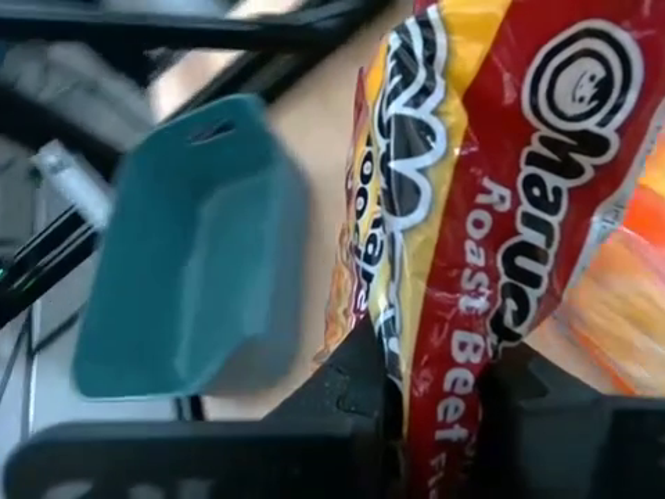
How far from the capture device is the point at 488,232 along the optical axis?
0.209 feet

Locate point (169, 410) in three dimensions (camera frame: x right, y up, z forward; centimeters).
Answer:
(-12.4, -12.4, 35.3)

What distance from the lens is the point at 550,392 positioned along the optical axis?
5.9 cm

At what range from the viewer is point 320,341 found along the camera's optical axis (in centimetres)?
30.5

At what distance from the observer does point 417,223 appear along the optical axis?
6.5 centimetres

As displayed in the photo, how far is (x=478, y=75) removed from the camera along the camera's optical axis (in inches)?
2.40

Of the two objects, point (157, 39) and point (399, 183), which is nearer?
point (399, 183)

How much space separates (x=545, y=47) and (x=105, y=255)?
0.350 metres

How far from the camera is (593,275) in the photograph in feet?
0.619

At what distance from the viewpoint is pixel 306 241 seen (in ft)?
1.127

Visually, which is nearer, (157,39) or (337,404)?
(337,404)

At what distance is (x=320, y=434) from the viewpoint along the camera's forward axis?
35 mm

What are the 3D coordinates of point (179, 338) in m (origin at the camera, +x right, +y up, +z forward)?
(-0.123, -0.072, 0.371)

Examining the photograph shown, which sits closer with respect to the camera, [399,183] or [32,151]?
[399,183]

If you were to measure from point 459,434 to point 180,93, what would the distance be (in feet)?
1.812

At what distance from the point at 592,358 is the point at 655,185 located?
87 millimetres

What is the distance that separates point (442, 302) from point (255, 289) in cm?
29.9

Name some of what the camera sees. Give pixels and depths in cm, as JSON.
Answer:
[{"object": "red Roast Beef Maruchan packet", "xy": [507, 182], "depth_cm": 6.3}]
